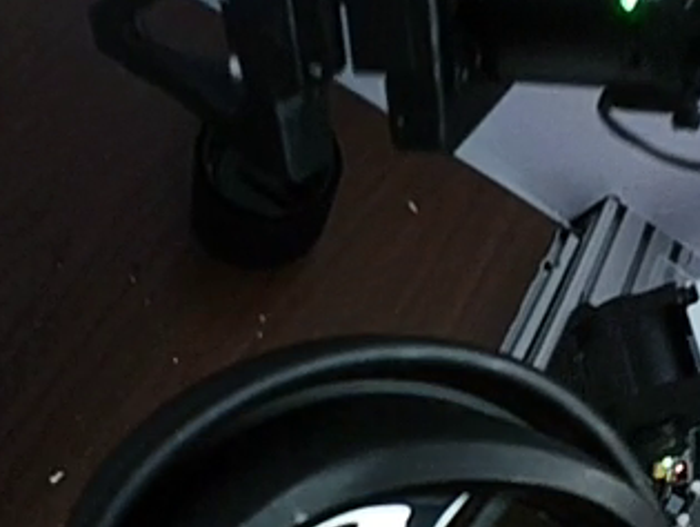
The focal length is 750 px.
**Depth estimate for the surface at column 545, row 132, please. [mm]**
About 593mm

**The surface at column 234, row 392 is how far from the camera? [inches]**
About 3.2in

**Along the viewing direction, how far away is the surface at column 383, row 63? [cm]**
About 15.4cm

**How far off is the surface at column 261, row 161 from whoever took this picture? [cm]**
About 16.3cm

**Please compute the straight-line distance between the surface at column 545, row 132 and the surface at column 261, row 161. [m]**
About 0.474m

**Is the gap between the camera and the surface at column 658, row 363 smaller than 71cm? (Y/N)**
Y

